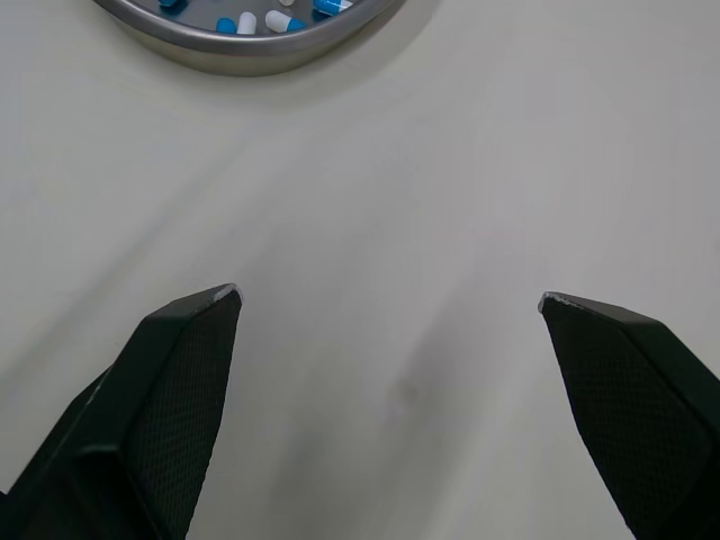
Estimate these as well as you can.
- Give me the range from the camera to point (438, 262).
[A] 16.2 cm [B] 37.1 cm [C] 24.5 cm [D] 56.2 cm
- A
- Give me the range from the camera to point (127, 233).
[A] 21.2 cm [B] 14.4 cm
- B
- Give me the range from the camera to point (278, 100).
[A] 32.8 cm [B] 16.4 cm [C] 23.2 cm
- B
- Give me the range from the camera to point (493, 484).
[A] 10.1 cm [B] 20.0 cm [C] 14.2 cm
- C
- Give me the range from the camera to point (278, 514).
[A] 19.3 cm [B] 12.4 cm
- B
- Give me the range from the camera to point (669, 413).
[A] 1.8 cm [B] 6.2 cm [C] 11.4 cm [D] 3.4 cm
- B
